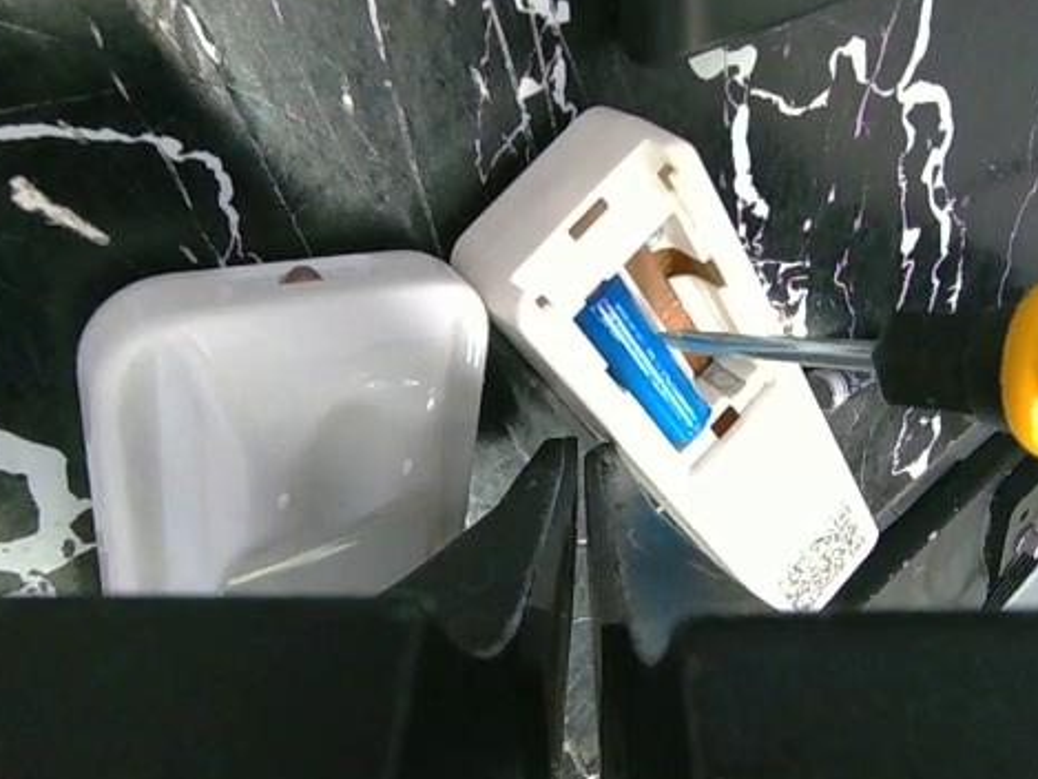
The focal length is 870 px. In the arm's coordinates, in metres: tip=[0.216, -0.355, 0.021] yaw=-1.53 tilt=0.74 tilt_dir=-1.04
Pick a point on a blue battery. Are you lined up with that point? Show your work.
Blue battery: at (614, 322)
Going straight down, the gripper lands at: (544, 426)
Offset right in the picture ~ 0.000 m
Offset up in the picture ~ 0.029 m
Picture right, in the arm's axes = (cos(yaw), sin(yaw)) = (cos(-1.53), sin(-1.53)) = (0.041, -0.999)
Picture up, in the arm's axes = (-sin(yaw), cos(yaw)) = (0.999, 0.041)
Move = offset right * picture right + offset up * picture up = 0.000 * (0.041, -0.999) + 0.029 * (0.999, 0.041) = (0.029, 0.001) m
Goal = tip + move = (0.216, -0.355) + (0.029, 0.001) = (0.245, -0.354) m
Distance to move = sqrt(0.029**2 + 0.001**2) = 0.029 m
Lined up (within 0.02 m)? 0.029 >= 0.02, so no
